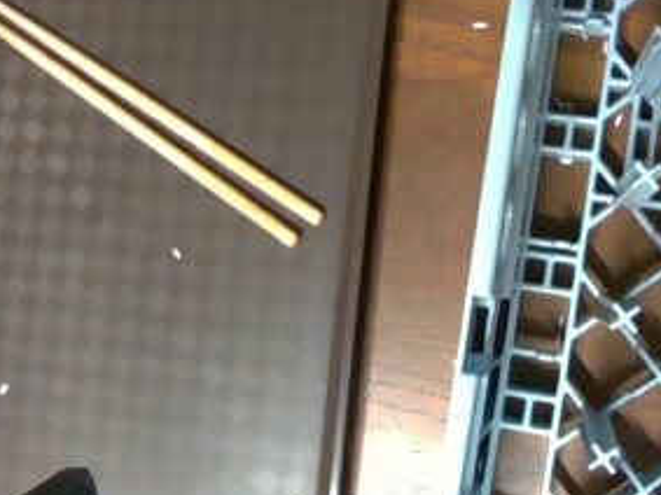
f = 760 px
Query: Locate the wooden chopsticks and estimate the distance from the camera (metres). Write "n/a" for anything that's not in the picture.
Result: [138, 129], 0.431 metres
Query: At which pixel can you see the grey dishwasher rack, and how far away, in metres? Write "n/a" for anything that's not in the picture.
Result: [610, 419], 0.351 metres
